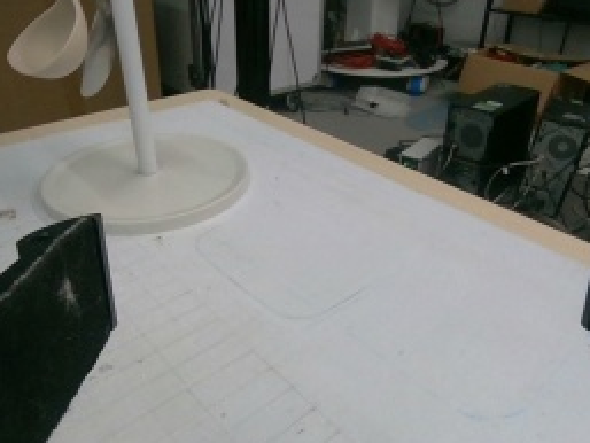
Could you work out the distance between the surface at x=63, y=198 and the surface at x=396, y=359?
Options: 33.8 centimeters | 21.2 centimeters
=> 33.8 centimeters
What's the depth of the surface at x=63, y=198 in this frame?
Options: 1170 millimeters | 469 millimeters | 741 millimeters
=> 469 millimeters
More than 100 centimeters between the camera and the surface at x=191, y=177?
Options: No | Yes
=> No
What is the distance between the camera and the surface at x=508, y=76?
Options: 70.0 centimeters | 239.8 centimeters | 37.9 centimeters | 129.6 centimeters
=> 239.8 centimeters
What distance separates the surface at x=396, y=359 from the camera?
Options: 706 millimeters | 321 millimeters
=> 321 millimeters
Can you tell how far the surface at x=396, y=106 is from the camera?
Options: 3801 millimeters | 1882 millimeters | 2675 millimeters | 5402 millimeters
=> 2675 millimeters
